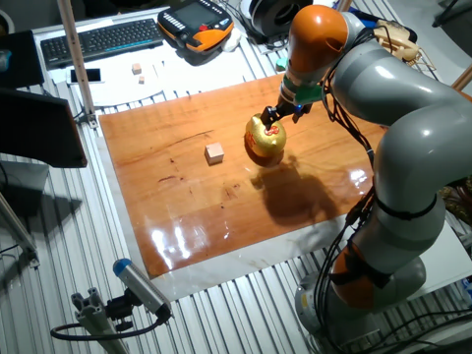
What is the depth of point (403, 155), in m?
0.71
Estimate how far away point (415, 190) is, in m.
0.73
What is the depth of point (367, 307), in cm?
96.3
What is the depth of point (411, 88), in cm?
80.4
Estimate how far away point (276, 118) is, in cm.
126.7
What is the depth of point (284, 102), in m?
1.21
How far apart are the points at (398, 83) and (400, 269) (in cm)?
37.1
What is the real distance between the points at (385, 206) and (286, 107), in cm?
47.7
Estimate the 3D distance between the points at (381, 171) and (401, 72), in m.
0.20
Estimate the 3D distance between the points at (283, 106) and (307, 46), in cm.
26.2
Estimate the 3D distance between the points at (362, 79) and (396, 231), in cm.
29.4
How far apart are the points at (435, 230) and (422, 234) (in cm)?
2.5
